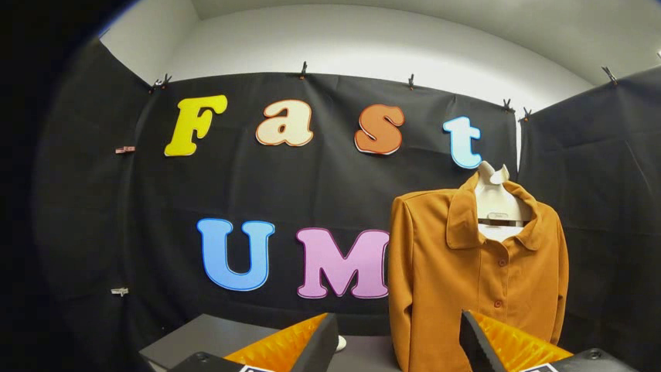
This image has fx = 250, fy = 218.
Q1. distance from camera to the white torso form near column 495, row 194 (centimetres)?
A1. That's 43.7 centimetres.

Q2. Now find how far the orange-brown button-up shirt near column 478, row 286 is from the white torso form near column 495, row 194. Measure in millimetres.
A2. Roughly 221 millimetres.

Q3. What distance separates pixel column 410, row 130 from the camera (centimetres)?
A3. It's about 104.1 centimetres away.

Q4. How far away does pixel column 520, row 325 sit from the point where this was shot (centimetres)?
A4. Looks like 33.2 centimetres.

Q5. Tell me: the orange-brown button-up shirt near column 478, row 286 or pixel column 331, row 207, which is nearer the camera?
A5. The closer one is the orange-brown button-up shirt near column 478, row 286.

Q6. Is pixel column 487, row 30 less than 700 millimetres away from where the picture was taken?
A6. no

